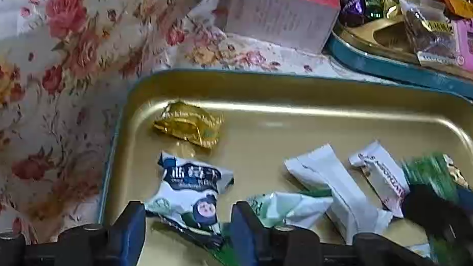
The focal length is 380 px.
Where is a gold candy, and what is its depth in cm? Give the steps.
Position in the image: (188, 126)
Endpoints: (160, 113), (220, 135)
Apparent size = √((220 − 160)² + (135 − 113)²) = 64 px
Physical size ≈ 4.6 cm
Distance = focal length × physical size / apparent size = 380 × 4.6 / 64 = 27.3 cm
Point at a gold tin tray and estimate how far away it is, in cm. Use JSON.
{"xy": [313, 100], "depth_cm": 30.1}
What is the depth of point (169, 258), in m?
0.222
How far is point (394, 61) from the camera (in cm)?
32.2
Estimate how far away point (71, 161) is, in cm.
24.9
